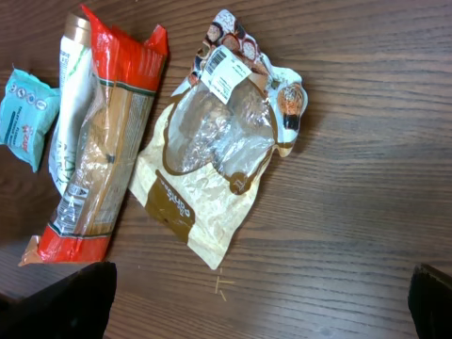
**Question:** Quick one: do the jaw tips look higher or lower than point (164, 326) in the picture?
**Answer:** The jaw tips are higher in the picture.

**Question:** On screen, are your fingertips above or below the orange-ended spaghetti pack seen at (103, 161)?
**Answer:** The fingertips appear below the orange-ended spaghetti pack seen at (103, 161) in the picture.

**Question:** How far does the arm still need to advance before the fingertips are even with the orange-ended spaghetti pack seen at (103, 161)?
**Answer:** Only counting the approach direction, the orange-ended spaghetti pack seen at (103, 161) is forward of the fingertip plane by 227 millimeters.

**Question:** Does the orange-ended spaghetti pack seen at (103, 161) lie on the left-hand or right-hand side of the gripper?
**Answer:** Relative to the gripper, the orange-ended spaghetti pack seen at (103, 161) is on the left.

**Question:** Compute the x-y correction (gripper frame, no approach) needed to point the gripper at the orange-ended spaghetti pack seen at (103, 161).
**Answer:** To line the gripper up with the orange-ended spaghetti pack seen at (103, 161) in its own frame, it should move 170 millimeters to the left and 58 millimeters down.

